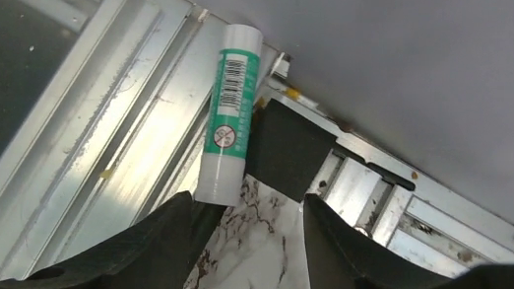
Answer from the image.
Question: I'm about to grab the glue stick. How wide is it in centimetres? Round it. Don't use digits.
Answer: Two centimetres.

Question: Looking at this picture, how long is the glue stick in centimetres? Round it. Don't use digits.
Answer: Eight centimetres.

